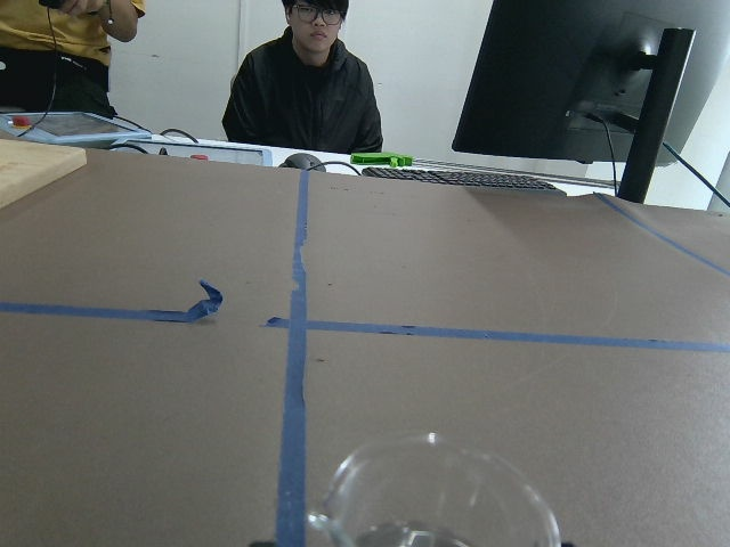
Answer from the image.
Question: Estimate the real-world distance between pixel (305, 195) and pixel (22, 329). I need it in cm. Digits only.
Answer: 33.9

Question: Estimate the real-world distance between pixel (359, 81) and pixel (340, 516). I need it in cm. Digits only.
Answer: 139.1

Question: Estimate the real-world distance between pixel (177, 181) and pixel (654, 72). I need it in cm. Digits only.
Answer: 66.4

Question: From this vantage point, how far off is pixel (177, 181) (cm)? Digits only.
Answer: 54.9

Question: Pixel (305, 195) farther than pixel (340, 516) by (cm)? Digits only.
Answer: 38.2

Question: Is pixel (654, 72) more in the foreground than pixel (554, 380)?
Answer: No

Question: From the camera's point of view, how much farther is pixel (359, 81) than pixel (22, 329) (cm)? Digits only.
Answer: 117.2

